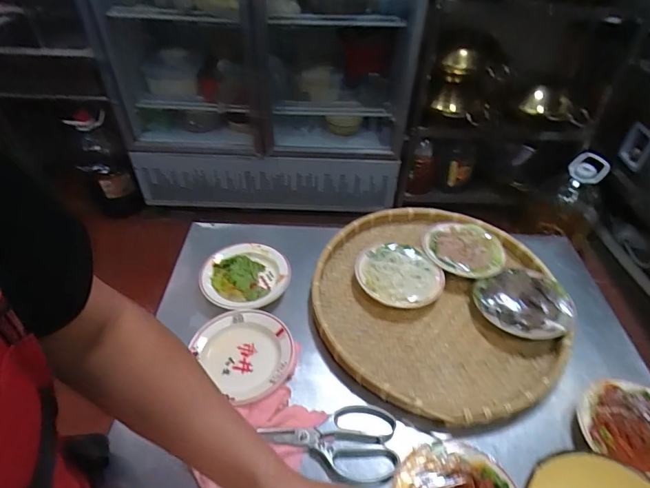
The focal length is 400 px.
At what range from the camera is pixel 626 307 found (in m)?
1.354

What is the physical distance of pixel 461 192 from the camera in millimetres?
1499

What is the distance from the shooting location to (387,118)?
1.159m

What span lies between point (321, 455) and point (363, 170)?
96.8cm

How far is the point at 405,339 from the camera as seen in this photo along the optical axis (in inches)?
24.34

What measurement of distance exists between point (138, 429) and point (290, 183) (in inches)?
41.50

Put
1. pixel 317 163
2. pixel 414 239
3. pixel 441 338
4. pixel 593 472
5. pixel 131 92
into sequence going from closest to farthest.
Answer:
1. pixel 593 472
2. pixel 441 338
3. pixel 414 239
4. pixel 131 92
5. pixel 317 163

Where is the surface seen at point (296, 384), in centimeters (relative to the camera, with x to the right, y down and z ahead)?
(-4.1, 20.0, 57.0)

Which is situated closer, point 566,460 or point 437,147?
point 566,460

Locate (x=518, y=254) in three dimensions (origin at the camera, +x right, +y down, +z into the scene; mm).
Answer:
(341, 19, 704)

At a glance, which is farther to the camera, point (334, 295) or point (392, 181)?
point (392, 181)

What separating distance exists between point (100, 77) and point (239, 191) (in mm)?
503

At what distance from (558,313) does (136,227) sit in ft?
4.038

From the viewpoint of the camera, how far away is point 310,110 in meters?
1.079

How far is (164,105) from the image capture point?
3.443 feet

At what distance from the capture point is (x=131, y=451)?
49.7 centimetres

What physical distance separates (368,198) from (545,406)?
0.974 meters

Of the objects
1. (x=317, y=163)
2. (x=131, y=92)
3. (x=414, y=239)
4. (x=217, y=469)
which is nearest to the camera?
(x=217, y=469)

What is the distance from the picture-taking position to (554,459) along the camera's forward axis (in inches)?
17.27

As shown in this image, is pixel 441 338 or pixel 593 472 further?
pixel 441 338

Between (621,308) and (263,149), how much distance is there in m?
1.310

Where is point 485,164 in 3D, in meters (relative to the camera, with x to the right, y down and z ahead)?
(0.560, -0.278, 1.397)

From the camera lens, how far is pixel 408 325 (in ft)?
2.081
